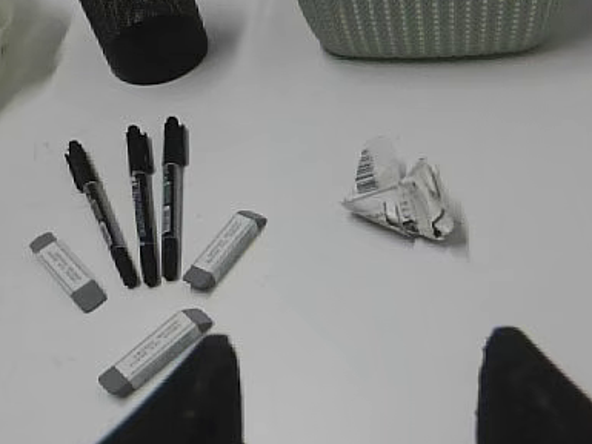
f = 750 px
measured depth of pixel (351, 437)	353 mm
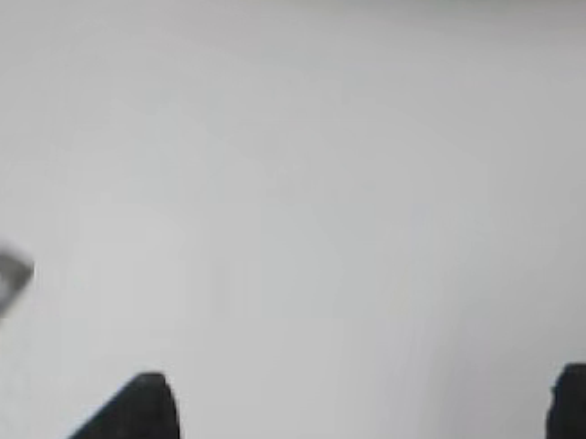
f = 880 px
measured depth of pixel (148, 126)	330 mm
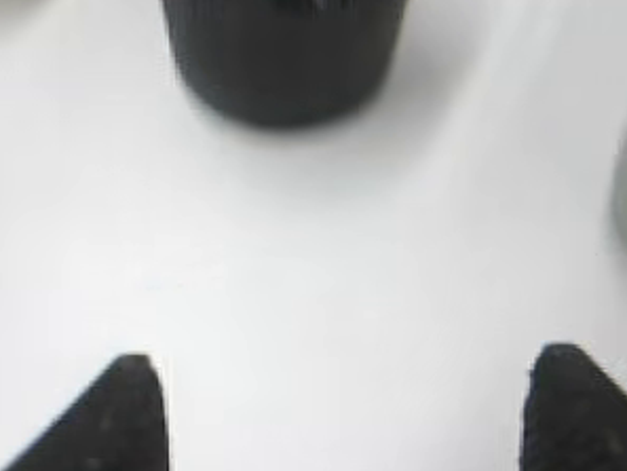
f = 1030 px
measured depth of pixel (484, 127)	343 mm
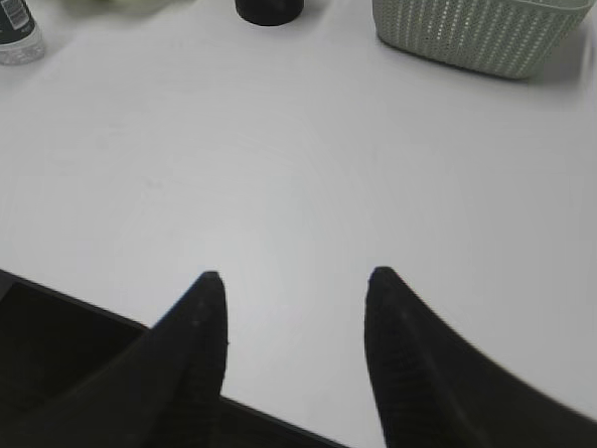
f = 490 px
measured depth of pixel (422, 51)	483 mm
